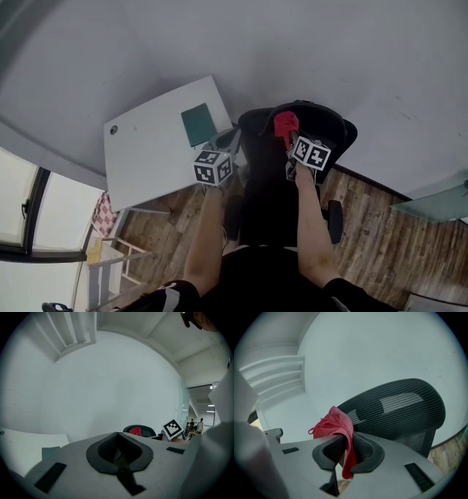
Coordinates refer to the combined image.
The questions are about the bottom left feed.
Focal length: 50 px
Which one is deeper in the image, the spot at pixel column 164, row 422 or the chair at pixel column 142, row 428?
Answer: The spot at pixel column 164, row 422.
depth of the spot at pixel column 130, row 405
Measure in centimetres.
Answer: About 61.3 centimetres.
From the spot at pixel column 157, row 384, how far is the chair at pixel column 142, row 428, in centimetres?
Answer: About 76.2 centimetres.
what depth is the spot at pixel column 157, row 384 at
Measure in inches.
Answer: About 28.1 inches.
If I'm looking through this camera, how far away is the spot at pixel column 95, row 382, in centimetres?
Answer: About 53.4 centimetres.
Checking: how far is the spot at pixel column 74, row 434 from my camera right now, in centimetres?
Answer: About 47.6 centimetres.
